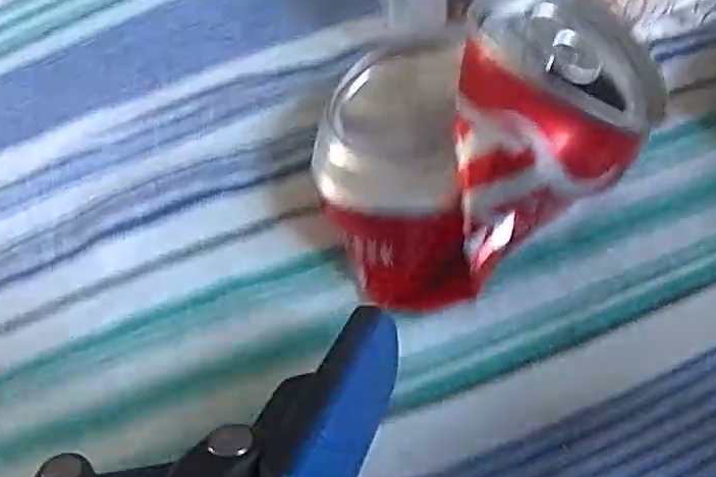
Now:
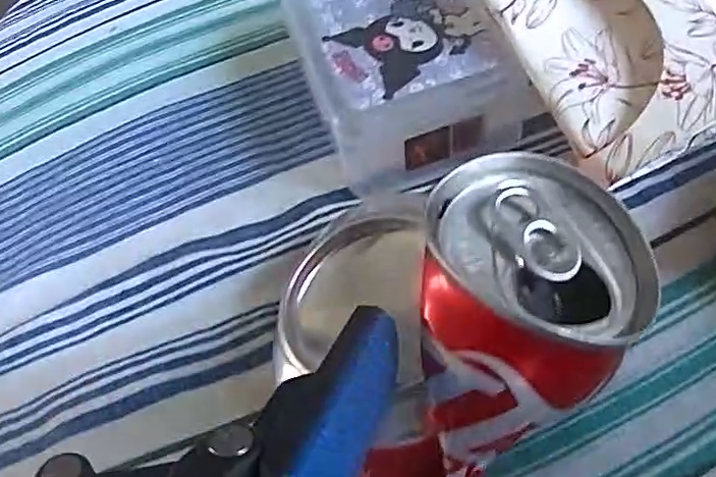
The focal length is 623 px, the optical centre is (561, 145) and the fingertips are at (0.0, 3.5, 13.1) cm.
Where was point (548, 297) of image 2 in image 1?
[571, 88]
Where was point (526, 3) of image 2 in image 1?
out of view
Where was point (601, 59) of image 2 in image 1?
out of view
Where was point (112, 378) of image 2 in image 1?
[155, 190]
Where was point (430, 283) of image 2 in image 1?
[469, 61]
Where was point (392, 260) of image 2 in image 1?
[431, 75]
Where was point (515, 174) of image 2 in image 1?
out of view
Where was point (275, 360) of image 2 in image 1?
[313, 167]
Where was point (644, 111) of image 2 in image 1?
out of view
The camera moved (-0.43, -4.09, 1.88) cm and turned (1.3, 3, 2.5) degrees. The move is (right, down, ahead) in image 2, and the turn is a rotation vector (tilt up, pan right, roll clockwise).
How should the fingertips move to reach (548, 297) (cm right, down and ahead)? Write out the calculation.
Match in image 1: (571, 88)
Lens distortion: small
Without the rotation = (571, 88) rotated by (-1.3, -3, -2.5) degrees = (536, 103)
Disparity in y = 103 − 297 = -194 px
Pixels from centre = 103 − 145 = -42 px
Depth = (focal length × move down − pixels from centre × move ahead) / disparity = (623 × (-4.09) − (-42) × 1.88) / (-194) = (-2548.07 − (-78.96)) / (-194) = -2469.11 / (-194) = 12.7 cm
Right of the camera = (x − centre x) × depth / focal length = (548 − 561) × 12.7 / 623 = -0.3 cm
Down from the camera = (y − centre y) × depth / focal length = (297 − 145) × 12.7 / 623 = 3.1 cm
Offset = (right, down, depth) − fingertips = (-0.3, 3.1, 12.7) − (0.0, 3.5, 13.1) = (-0.3, -0.4, -0.4) cm
Would closing now pinch that exact spot? yes
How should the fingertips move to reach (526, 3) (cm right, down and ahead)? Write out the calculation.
Match in image 1: out of view, so can't triangulate
Depth ≈ 17.2 cm
Right of the camera = (x − centre x) × depth / focal length = (526 − 561) × 17.2 / 623 = -1.0 cm
Down from the camera = (y − centre y) × depth / focal length = (3 − 145) × 17.2 / 623 = -3.9 cm
Offset = (right, down, depth) − fingertips = (-1.0, -3.9, 17.2) − (0.0, 3.5, 13.1) = (-1.0, -7.4, 4.1) cm
Would closing now pinch that exact spot? no
